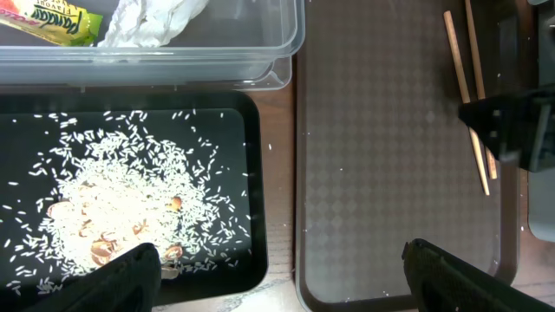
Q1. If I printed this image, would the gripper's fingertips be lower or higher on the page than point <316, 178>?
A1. lower

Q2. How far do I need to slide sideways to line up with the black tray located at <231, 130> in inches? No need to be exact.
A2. 2 to the left

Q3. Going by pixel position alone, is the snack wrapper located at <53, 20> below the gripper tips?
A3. no

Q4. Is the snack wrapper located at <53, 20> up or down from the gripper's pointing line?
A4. up

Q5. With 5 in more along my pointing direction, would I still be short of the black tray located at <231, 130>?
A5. yes

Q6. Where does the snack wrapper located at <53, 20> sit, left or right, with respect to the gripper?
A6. left

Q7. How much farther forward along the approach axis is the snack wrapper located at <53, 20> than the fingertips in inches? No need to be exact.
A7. 8

